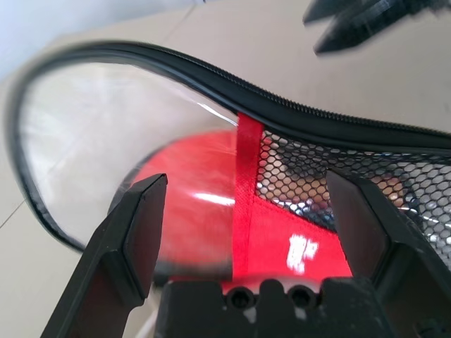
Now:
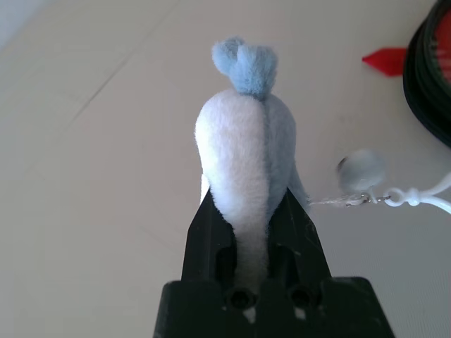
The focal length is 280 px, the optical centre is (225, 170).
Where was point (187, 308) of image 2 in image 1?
on the gripper
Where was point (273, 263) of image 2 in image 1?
on the gripper
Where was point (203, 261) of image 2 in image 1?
on the gripper
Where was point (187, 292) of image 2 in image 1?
on the gripper
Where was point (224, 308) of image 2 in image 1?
on the gripper
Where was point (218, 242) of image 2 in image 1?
on the gripper
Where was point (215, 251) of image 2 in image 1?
on the gripper
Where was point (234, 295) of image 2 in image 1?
on the gripper
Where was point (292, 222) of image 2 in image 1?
on the gripper
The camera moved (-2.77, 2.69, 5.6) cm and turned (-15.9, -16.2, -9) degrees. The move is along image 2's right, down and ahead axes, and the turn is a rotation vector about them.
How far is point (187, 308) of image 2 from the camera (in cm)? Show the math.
Same point in image 1: it moves with the camera, so can't triangulate
Estimated depth ≈ 5.9 cm
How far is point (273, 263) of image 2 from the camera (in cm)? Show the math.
Same point in image 1: it moves with the camera, so can't triangulate
Estimated depth ≈ 8.8 cm
